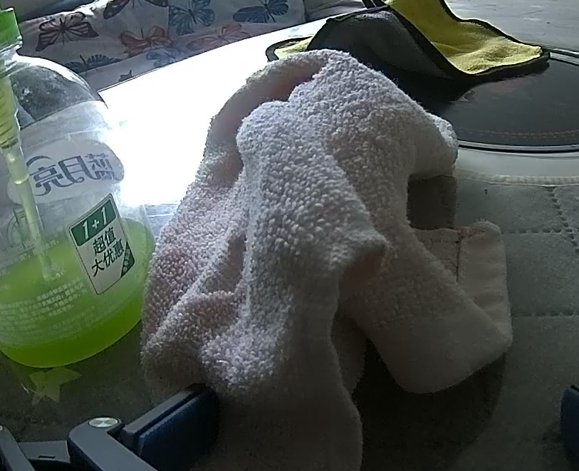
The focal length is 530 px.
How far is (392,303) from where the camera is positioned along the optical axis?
0.434 feet

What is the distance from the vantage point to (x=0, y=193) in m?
0.149

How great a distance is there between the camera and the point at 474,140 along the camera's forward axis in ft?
0.969

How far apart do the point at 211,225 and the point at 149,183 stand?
0.144 meters

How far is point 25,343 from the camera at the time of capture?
17.5 centimetres

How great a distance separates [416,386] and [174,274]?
3.33 inches

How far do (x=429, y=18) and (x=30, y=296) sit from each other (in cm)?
46.1

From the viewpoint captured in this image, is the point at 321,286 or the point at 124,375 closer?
the point at 321,286

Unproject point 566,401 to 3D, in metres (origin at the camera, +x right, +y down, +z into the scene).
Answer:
(0.068, 0.042, 0.115)

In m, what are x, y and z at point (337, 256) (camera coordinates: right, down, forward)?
(0.009, 0.004, 0.102)

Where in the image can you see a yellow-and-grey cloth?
(431,37)

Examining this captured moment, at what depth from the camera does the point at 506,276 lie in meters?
0.188

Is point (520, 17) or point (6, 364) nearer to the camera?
point (6, 364)

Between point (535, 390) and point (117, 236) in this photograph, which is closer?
point (535, 390)

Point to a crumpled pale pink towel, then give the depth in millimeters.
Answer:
[309, 211], 104 millimeters

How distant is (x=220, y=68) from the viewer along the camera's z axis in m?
0.488

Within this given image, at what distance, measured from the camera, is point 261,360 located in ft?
0.375

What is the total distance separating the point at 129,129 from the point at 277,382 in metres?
0.319

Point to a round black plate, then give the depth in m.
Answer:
(552, 110), 0.324 m

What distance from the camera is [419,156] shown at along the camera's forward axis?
0.144 m
